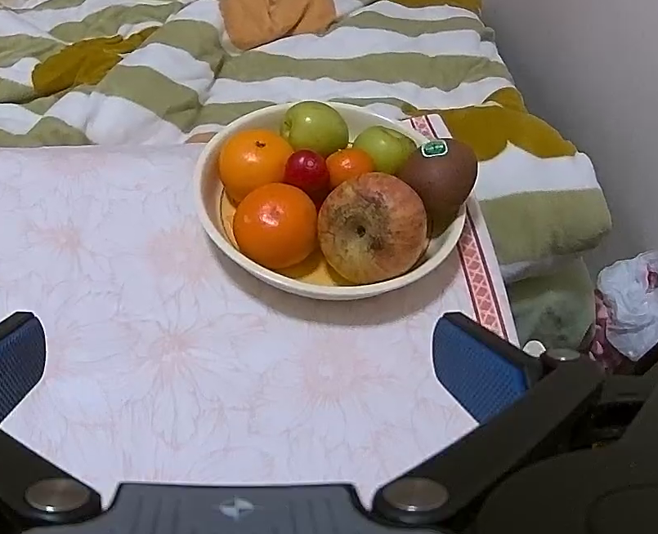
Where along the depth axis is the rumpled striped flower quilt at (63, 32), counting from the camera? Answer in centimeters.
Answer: 93.8 centimeters
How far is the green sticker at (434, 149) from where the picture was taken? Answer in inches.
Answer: 16.8 inches
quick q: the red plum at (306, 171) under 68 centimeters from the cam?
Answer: yes
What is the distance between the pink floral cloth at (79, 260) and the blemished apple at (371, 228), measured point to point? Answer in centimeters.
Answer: 20.7 centimeters
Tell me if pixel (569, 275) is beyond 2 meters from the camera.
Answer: no
